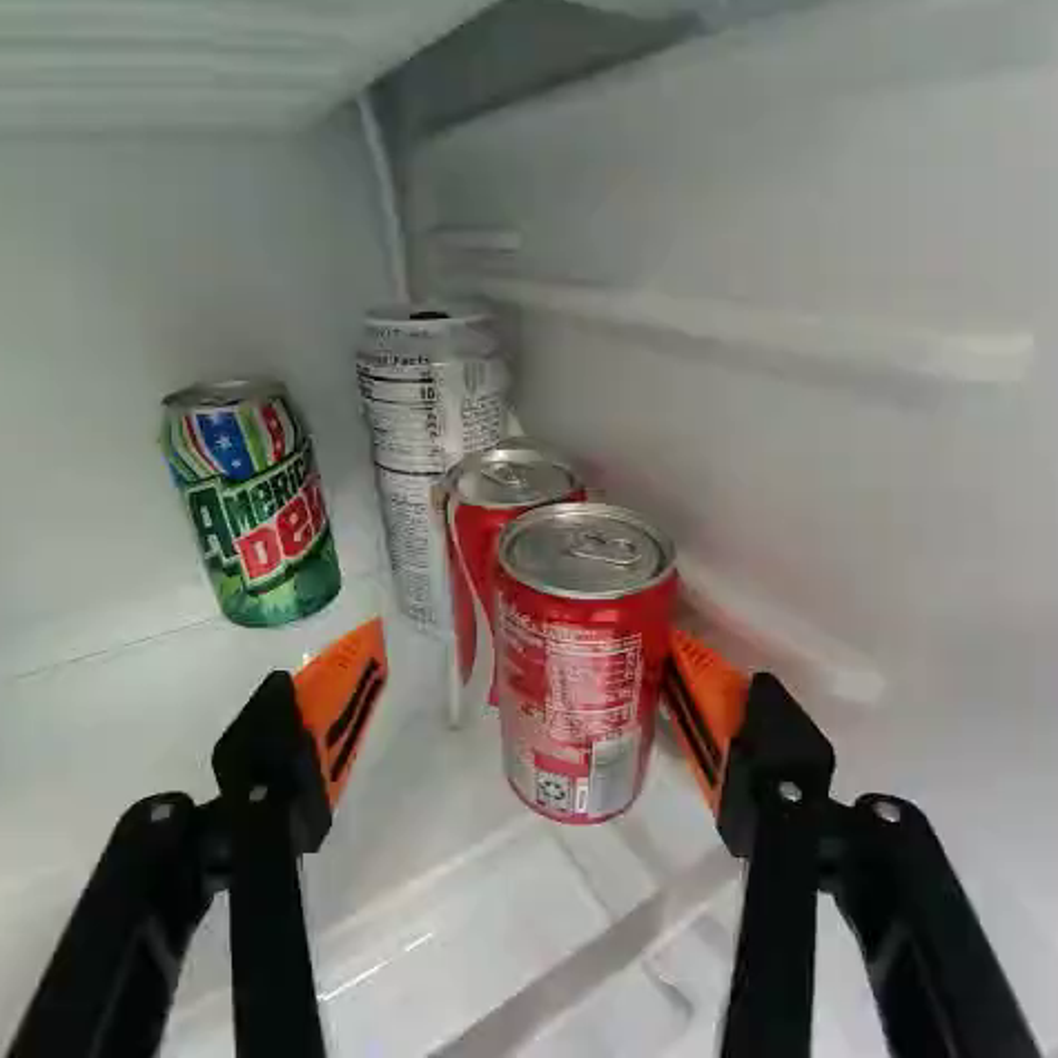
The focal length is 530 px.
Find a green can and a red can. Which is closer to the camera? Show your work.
Green can: pixel (239, 451), depth ≈ 23.5 cm
Red can: pixel (584, 580), depth ≈ 14.7 cm
Comparison: 14.7 < 23.5
Closer to the camera: red can
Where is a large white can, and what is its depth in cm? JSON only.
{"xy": [433, 368], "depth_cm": 21.0}
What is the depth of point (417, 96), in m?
0.248
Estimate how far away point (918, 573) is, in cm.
12.3
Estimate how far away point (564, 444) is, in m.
0.229
